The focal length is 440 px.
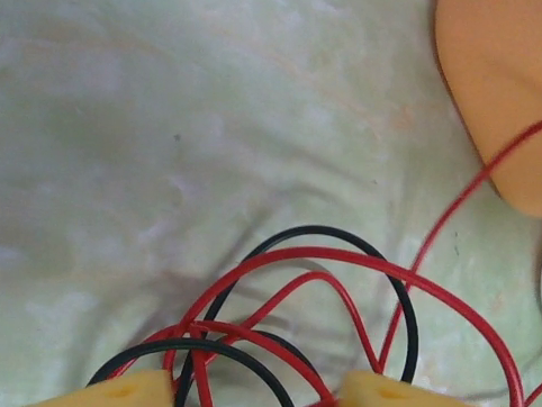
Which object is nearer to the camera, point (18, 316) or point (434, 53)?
point (18, 316)

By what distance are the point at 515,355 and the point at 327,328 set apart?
0.486 feet

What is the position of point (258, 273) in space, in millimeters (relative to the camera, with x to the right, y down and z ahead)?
(-5, 25, 158)

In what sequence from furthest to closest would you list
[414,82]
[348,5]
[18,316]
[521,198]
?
1. [521,198]
2. [414,82]
3. [348,5]
4. [18,316]

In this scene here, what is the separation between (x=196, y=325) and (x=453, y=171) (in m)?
0.155

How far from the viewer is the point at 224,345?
12.2 centimetres

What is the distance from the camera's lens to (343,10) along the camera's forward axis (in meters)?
0.182

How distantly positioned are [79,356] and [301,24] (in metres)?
0.138

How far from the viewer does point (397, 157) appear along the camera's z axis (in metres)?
0.200

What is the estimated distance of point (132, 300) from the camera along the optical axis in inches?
5.19

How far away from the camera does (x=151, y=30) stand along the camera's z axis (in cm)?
13.6

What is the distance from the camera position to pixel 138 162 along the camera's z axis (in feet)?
0.439

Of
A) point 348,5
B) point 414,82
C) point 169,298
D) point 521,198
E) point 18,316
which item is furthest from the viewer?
point 521,198

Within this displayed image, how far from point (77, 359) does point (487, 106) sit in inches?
7.64

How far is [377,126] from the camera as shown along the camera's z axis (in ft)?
0.631

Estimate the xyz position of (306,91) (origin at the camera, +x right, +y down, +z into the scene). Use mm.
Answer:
(13, -42, 171)

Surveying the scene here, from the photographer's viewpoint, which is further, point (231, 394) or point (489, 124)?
point (489, 124)

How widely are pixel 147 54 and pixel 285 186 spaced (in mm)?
65

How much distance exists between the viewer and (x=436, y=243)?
215mm

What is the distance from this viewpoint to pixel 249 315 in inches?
6.11

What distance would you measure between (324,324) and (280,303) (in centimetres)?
2.4

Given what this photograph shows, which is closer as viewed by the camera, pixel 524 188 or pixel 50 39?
pixel 50 39

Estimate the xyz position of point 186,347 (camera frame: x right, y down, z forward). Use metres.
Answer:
(-0.023, 0.039, 0.118)
